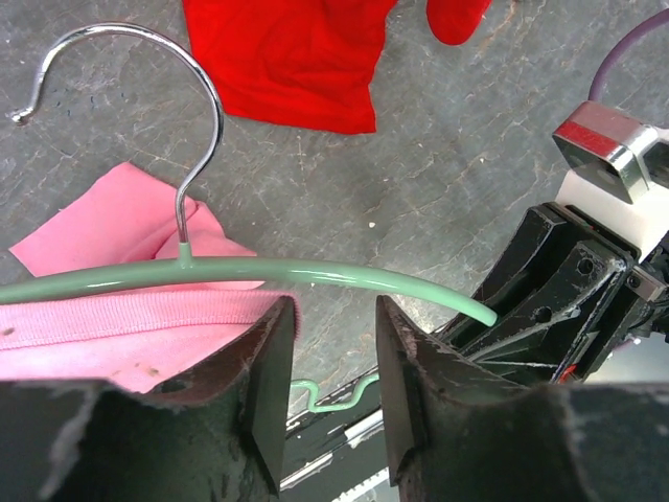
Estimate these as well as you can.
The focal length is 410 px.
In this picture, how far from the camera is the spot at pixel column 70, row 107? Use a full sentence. In this image, the depth of the spot at pixel column 70, row 107 is roughly 433 mm.
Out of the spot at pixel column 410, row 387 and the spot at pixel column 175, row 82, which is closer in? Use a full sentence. Of the spot at pixel column 175, row 82 and the spot at pixel column 410, row 387, the one nearer the lens is the spot at pixel column 410, row 387.
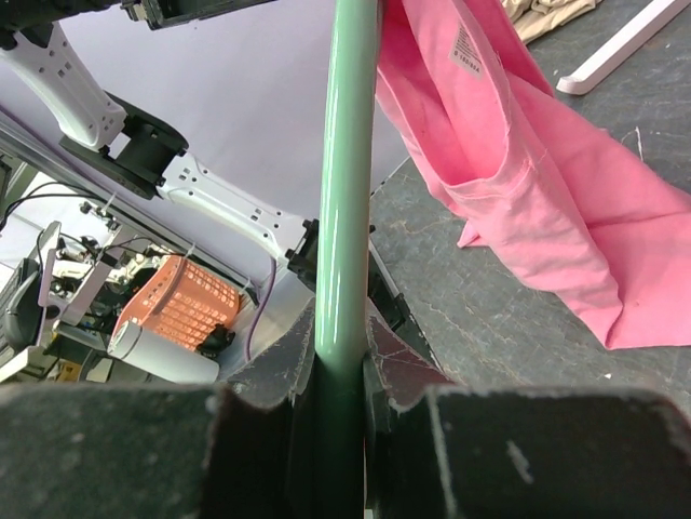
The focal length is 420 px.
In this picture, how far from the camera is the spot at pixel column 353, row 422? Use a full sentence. In this image, the depth of the spot at pixel column 353, row 422 is roughly 92 mm.
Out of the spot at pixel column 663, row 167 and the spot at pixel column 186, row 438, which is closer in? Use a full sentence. Of the spot at pixel column 186, row 438 and the spot at pixel column 663, row 167, the one nearer the lens is the spot at pixel column 186, row 438.
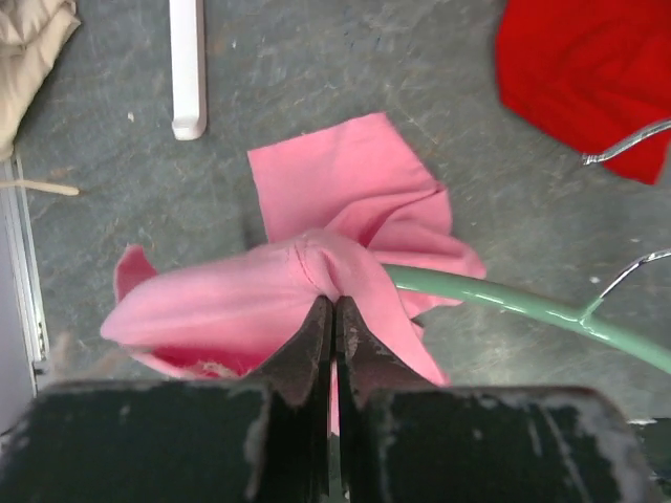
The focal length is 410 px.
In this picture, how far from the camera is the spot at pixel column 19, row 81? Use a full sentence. In this image, the depth of the spot at pixel column 19, row 81 is roughly 444 mm.
